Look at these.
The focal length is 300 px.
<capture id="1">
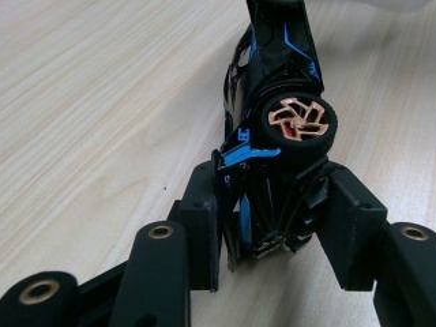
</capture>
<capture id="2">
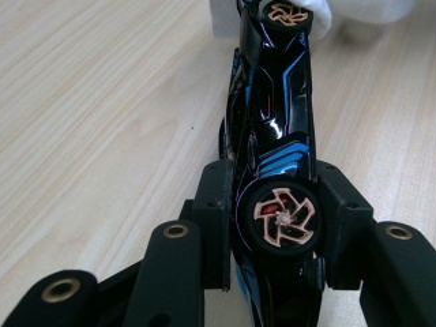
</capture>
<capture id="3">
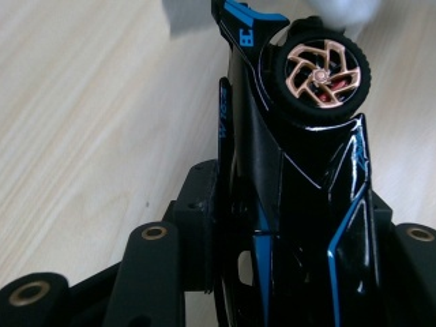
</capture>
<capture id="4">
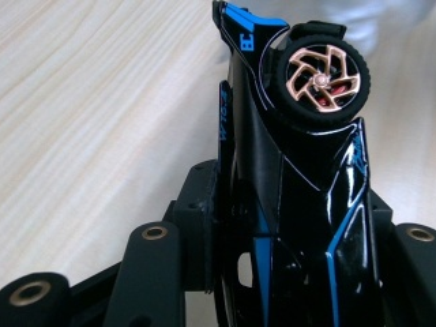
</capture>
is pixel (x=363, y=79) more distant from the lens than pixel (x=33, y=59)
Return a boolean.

false

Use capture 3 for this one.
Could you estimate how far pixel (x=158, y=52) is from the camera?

0.172m

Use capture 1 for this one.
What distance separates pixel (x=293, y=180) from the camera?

0.073m

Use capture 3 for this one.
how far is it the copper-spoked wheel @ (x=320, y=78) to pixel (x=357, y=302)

0.051m

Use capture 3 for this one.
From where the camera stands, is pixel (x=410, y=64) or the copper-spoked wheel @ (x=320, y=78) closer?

the copper-spoked wheel @ (x=320, y=78)

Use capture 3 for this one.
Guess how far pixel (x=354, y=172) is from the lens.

0.066m

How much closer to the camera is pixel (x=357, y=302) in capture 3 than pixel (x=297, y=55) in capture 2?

0.028m

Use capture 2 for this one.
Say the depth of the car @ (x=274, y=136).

0.085m

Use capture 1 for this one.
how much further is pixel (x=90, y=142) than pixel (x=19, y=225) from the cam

0.027m

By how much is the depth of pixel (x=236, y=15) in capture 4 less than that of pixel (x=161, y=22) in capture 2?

0.154m

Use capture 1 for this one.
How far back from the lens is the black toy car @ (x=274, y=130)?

0.067m

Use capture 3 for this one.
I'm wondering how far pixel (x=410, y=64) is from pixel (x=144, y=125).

0.145m

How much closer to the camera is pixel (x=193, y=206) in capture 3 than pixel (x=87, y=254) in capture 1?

0.057m

